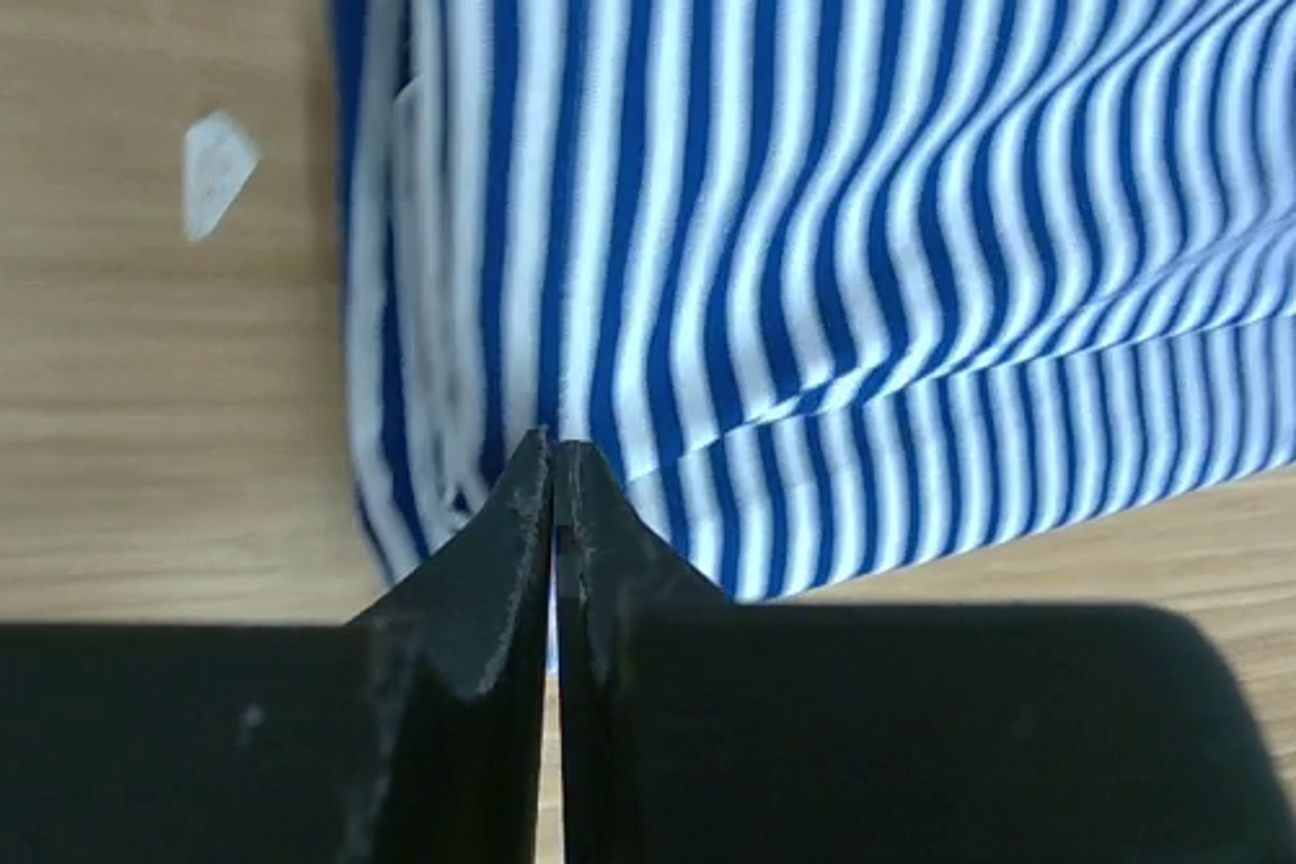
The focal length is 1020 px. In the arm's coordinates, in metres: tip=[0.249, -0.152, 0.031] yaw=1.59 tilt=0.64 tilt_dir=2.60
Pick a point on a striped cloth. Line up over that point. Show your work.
Striped cloth: pixel (875, 104)
Going straight down, the gripper lands at: (537, 431)
Error right in the image ≈ 0.057 m
Error up in the image ≈ 0.047 m
Image right, in the arm's axes = (cos(yaw), sin(yaw)) = (cos(1.59), sin(1.59)) = (-0.019, 1.000)
Image up, in the arm's axes = (-sin(yaw), cos(yaw)) = (-1.000, -0.019)
Move = error right * image right + error up * image up = 0.057 * (-0.019, 1.000) + 0.047 * (-1.000, -0.019) = (-0.048, 0.056) m
Goal = tip + move = (0.249, -0.152) + (-0.048, 0.056) = (0.201, -0.096) m
Length of the move = sqrt((-0.048)^2 + 0.056^2) = 0.074 m
Lined up to begin with (within 0.02 m)? 0.074 >= 0.02, so no
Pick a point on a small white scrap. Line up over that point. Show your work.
Small white scrap: pixel (221, 156)
Going straight down, the gripper lands at: (537, 431)
Error right in the image ≈ -0.042 m
Error up in the image ≈ 0.044 m
Image right, in the arm's axes = (cos(yaw), sin(yaw)) = (cos(1.59), sin(1.59)) = (-0.019, 1.000)
Image up, in the arm's axes = (-sin(yaw), cos(yaw)) = (-1.000, -0.019)
Move = error right * image right + error up * image up = -0.042 * (-0.019, 1.000) + 0.044 * (-1.000, -0.019) = (-0.043, -0.043) m
Goal = tip + move = (0.249, -0.152) + (-0.043, -0.043) = (0.206, -0.195) m
Length of the move = sqrt((-0.043)^2 + (-0.043)^2) = 0.061 m
Lined up to begin with (within 0.02 m)? 0.061 >= 0.02, so no
